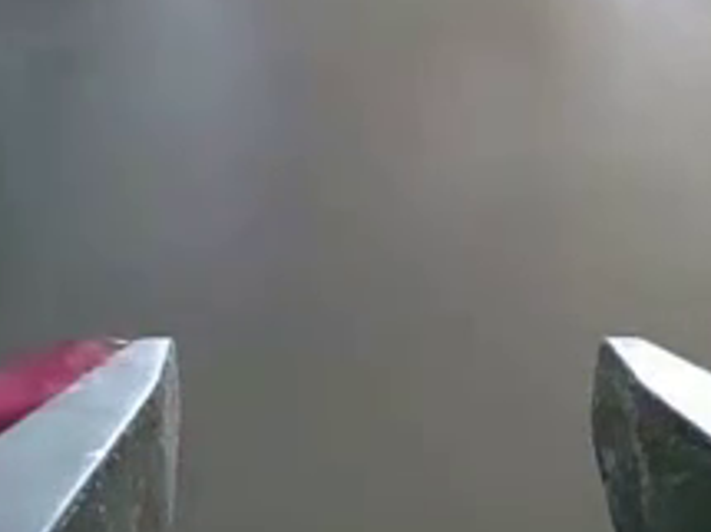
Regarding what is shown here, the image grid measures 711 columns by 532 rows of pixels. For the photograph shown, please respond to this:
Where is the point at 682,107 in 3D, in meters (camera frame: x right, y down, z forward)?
(0.110, -0.054, 0.365)

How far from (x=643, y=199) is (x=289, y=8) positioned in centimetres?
13.8

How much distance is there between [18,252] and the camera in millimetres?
279

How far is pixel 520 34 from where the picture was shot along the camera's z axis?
38.2 cm

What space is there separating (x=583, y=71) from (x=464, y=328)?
0.132 m

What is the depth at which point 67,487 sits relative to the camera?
7.3cm

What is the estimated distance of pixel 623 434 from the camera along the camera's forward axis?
109 mm

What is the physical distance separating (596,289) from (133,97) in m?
0.150

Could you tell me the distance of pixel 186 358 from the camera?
0.264 m

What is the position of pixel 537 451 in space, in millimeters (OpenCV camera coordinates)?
(43, 44, 260)

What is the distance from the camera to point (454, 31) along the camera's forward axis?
0.378 m

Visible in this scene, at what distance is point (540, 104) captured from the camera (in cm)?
35.5

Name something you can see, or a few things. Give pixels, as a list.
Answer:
- central tiny eggplant (4,394)

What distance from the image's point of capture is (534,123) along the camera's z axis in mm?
347
